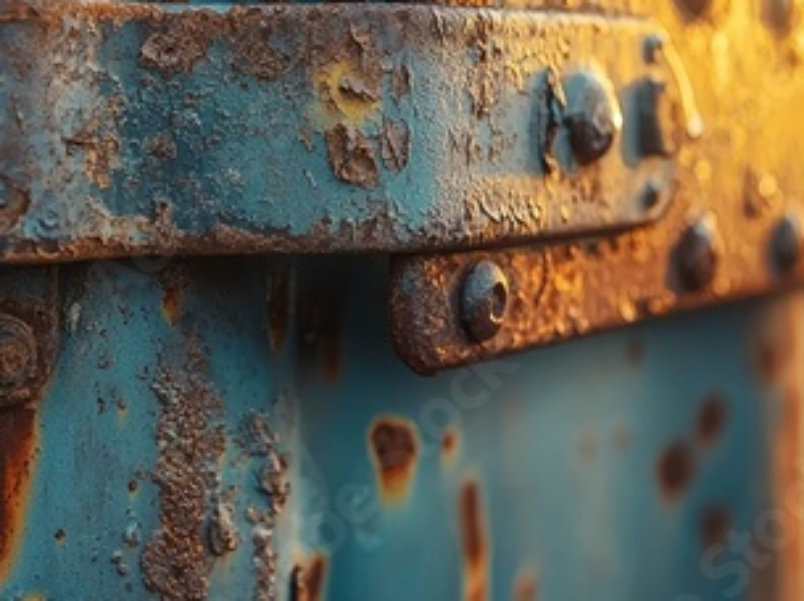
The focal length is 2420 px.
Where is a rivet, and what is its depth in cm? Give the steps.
Pixel: (589, 117)
Edge pixels: (586, 72), (594, 159)
Span in pixels = √((594 - 586)² + (159 - 72)²) = 87 px
Physical span ≈ 1.9 cm
Depth = focal length × physical span / span in pixels = 2420 × 1.9 / 87 = 52.9 cm
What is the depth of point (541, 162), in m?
0.521
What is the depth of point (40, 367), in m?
0.481
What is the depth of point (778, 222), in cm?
64.4
